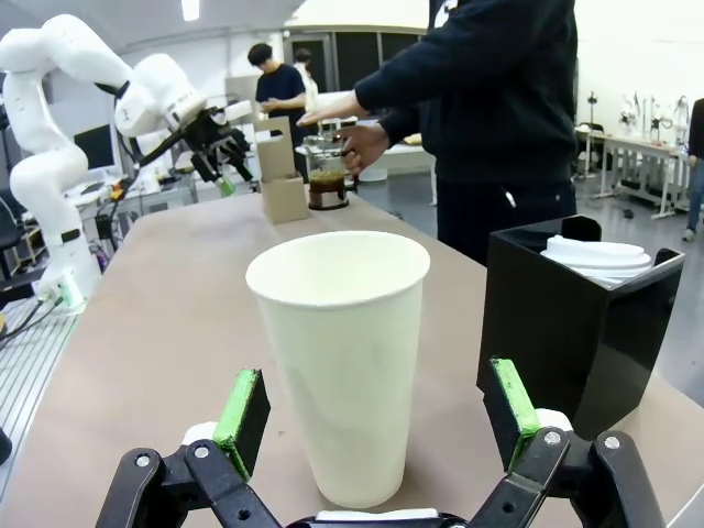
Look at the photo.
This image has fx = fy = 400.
Question: I want to know how far point (547, 458) is from point (677, 241). I need it in centimetres. No need to be exact.
Answer: 419

Question: Find the difference in distance from the camera, point (298, 52) versus point (547, 458). I need it in centimetres. No need to be exact.
Answer: 408

Question: What is the depth value of point (63, 487) in centimetres? No need to be exact.
Answer: 23

Question: Judging from the image, how far is point (63, 487) from point (407, 314) in centimetres? No need to be exact.
Answer: 31

